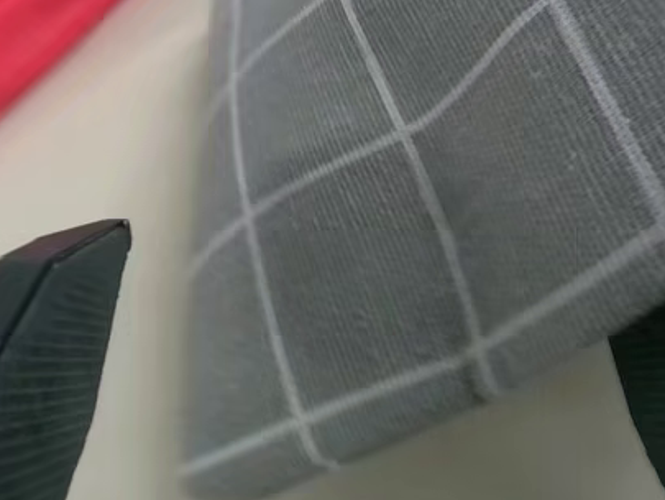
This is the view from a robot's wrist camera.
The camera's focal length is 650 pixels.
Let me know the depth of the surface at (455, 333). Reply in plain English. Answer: Seen from the camera, the surface at (455, 333) lies at a depth of 9.9 centimeters.
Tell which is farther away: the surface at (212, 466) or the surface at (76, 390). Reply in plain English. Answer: Out of the surface at (212, 466) and the surface at (76, 390), the one further from the camera is the surface at (212, 466).
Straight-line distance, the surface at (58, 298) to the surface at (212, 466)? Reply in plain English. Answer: The actual distance between the surface at (58, 298) and the surface at (212, 466) is close to 6.2 centimeters.
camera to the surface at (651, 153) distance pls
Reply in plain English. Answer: The depth of the surface at (651, 153) is 7.7 centimeters.
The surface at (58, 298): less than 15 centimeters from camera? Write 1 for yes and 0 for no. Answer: 1
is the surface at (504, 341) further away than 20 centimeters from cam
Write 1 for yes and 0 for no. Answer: 0
